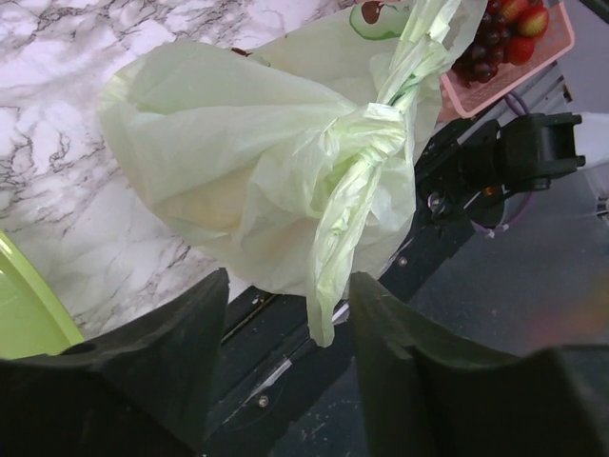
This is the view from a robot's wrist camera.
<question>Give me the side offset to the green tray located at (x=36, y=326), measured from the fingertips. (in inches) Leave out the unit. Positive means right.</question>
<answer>-8.7</answer>
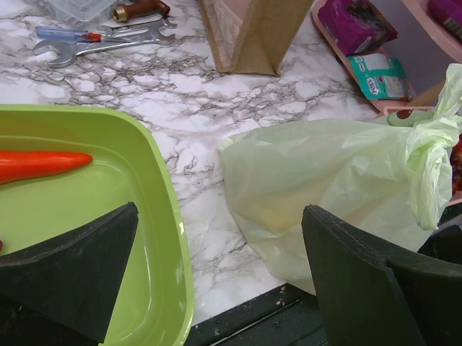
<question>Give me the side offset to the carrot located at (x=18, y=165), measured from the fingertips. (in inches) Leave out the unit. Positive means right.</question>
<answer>-9.1</answer>
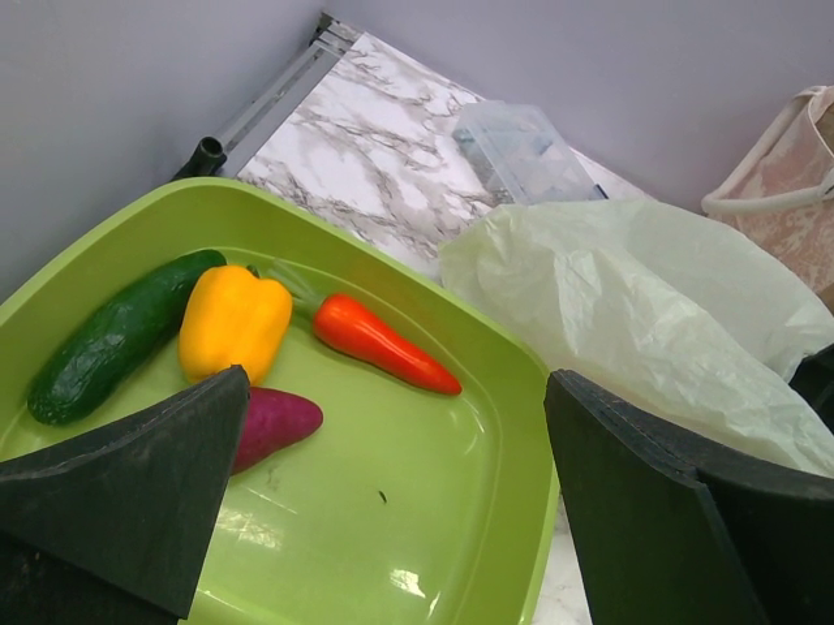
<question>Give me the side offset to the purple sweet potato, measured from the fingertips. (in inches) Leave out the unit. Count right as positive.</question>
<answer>-3.5</answer>
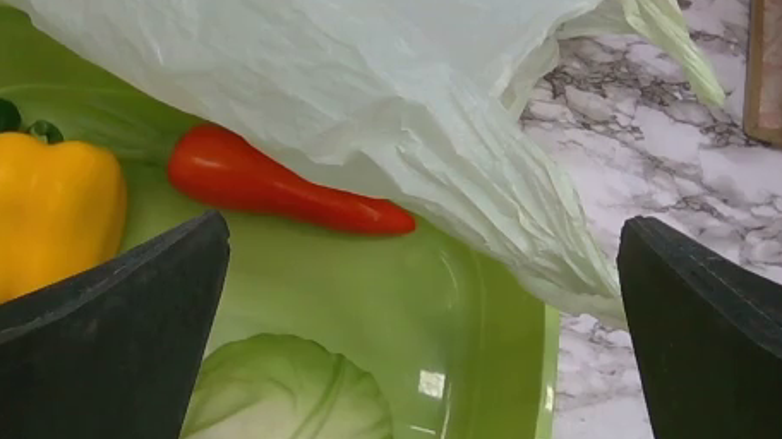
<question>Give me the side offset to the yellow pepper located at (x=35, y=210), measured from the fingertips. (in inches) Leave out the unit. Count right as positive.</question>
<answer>-7.0</answer>
